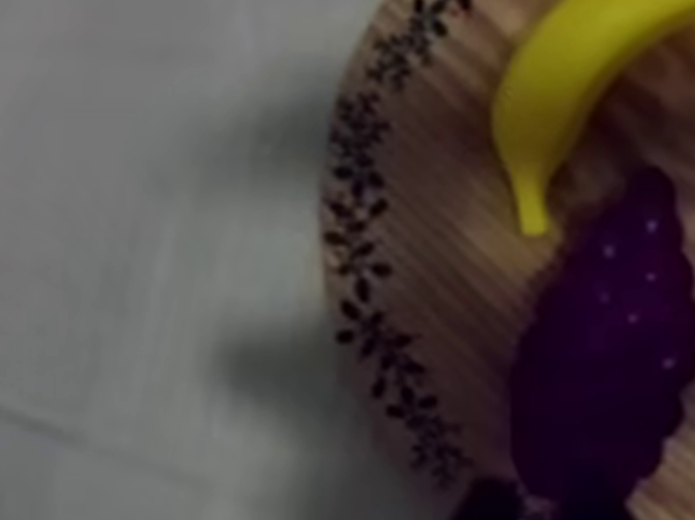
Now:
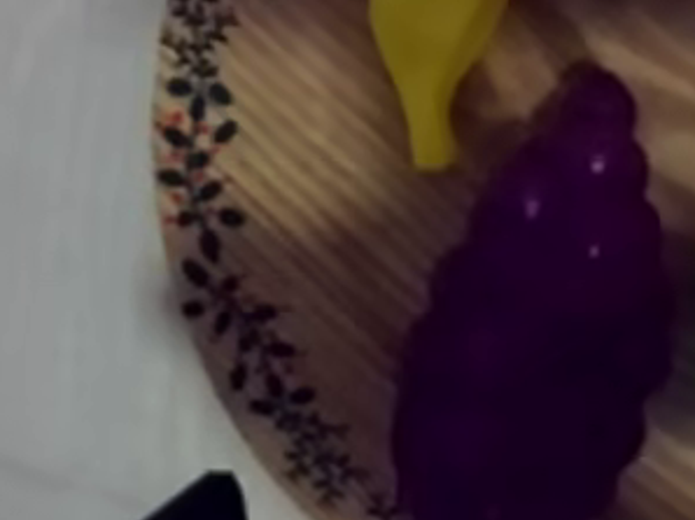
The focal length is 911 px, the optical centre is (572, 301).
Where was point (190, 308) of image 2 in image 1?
[342, 336]
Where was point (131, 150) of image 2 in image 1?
[295, 226]
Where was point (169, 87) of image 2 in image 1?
[335, 172]
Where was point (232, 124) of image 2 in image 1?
[383, 202]
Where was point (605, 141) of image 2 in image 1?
[655, 210]
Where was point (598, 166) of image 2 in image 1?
[651, 225]
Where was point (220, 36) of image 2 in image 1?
[376, 137]
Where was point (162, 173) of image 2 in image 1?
[327, 235]
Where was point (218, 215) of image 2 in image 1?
[370, 267]
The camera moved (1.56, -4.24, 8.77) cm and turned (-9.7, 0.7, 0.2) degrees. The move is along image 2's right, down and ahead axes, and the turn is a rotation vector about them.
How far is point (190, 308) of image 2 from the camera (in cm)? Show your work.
Same point in image 1: (342, 336)
Lens distortion: too large to triangulate
Depth by eye ≈ 22.5 cm
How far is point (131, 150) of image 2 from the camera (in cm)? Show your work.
Same point in image 1: (295, 226)
Lens distortion: too large to triangulate
Depth by eye ≈ 22.8 cm
